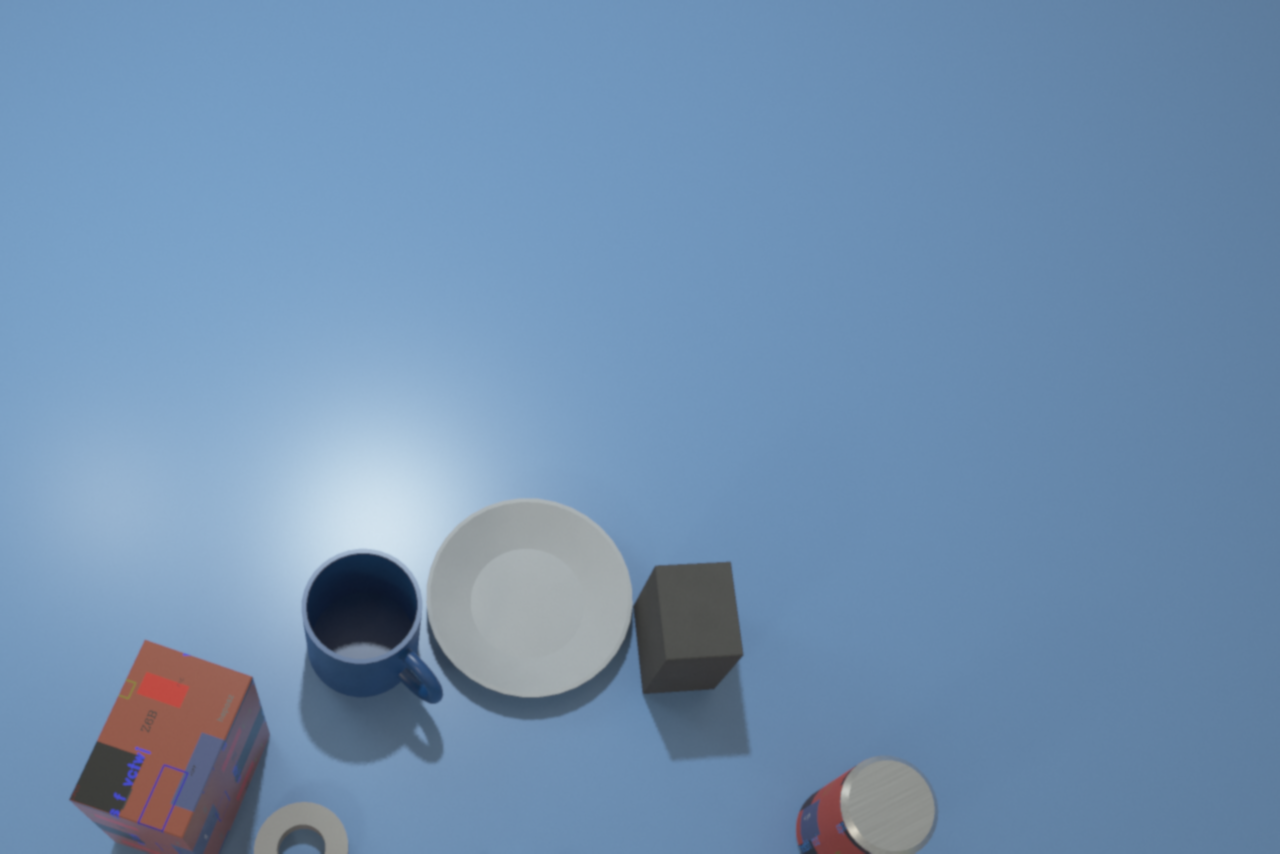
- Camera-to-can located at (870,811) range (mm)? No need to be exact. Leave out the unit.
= 954
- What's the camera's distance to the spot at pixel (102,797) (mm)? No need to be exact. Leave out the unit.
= 841
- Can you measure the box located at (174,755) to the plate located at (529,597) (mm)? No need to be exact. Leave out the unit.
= 312
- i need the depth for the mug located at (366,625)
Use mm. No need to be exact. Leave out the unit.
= 1069
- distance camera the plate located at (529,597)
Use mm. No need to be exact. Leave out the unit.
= 1097
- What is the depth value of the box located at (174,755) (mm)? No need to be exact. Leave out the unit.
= 856
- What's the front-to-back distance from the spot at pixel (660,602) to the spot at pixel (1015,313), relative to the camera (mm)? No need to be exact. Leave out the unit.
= 262
